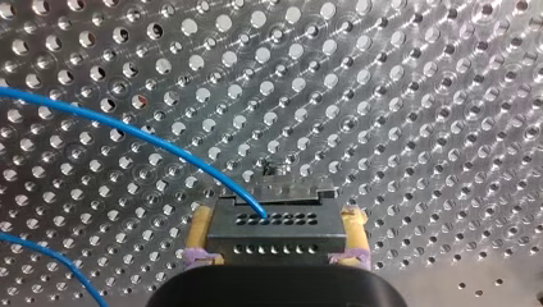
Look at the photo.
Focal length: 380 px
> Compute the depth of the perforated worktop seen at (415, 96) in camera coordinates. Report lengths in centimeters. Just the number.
26.0
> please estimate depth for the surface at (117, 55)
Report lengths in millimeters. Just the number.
242
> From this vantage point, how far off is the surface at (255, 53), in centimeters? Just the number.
24.4
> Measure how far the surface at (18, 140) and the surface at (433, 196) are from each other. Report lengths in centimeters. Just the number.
29.9
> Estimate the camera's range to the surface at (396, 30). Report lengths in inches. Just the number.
9.4
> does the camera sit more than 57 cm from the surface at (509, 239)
No
